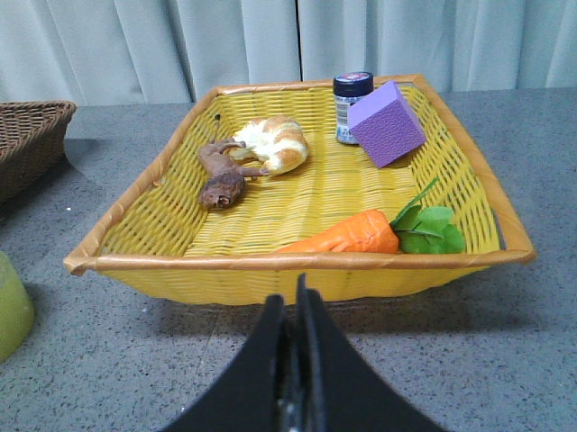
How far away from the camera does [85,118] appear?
29.67 inches

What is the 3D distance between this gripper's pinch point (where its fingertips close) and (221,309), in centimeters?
24.4

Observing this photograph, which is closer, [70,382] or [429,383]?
[429,383]

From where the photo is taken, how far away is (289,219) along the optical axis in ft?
1.40

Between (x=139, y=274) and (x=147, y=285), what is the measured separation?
21 millimetres

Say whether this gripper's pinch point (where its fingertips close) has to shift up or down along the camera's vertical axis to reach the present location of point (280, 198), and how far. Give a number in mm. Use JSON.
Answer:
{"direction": "up", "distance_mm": 40}

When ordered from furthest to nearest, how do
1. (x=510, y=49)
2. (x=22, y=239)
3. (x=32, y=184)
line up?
(x=510, y=49) > (x=32, y=184) > (x=22, y=239)

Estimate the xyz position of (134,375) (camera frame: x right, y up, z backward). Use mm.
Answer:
(-102, -116, -304)

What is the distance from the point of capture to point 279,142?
49.2 centimetres

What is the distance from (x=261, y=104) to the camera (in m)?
0.59

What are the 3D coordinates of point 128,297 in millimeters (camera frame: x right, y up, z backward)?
(-130, -76, -371)

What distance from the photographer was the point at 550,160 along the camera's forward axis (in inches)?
19.71

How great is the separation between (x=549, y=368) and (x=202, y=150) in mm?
360

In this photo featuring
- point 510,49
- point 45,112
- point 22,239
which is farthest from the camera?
point 510,49

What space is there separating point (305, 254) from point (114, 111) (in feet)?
2.03

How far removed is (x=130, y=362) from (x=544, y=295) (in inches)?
11.99

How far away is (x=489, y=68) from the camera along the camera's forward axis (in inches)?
26.94

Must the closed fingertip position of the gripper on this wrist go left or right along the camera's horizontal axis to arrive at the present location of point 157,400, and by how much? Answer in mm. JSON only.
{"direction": "left", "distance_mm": 85}

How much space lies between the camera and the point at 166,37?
713mm

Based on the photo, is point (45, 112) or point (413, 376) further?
point (45, 112)

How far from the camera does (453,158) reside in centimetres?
39.4

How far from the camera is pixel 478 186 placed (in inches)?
13.22

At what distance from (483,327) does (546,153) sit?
29.8 cm

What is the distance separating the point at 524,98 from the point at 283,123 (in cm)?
39.2

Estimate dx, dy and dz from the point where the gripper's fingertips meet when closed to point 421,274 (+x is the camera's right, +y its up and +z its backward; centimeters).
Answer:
(8.1, -1.0, -15.9)

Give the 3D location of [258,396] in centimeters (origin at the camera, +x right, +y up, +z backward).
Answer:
(-0.4, -3.0, -7.0)

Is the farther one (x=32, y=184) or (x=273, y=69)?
(x=273, y=69)
